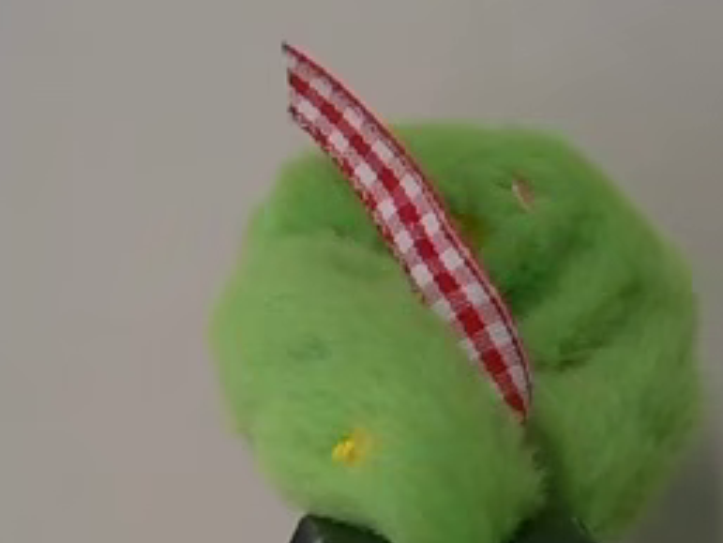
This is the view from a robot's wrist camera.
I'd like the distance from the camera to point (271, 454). 8.9 centimeters
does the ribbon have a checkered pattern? yes, it has a checkered pattern.
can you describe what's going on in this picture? a fuzzy, bright green plush-looking object fills much of the view, with a strip of red and white checkered ribbon sticking up from it. there are small yellow and pinkish spots on the fuzz, and dark pieces show at the bottom edge. the background is a plain greyish surface.
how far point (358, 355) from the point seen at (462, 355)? 0.9 centimeters
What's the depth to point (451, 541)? 7.8 centimeters
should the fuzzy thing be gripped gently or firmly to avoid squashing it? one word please gently
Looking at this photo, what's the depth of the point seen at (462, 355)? 9.2 centimeters
